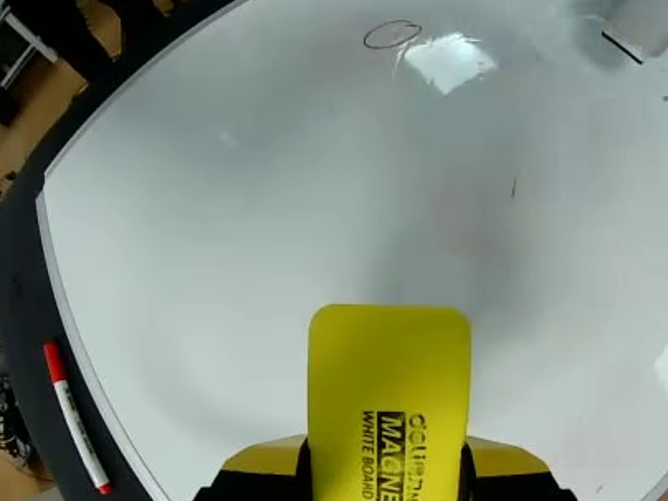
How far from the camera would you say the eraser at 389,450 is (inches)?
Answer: Approximately 3.3 in.
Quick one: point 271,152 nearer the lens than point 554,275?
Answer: No.
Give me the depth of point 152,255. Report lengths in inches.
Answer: Approximately 9.1 in.
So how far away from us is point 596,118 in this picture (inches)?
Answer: Approximately 7.8 in.
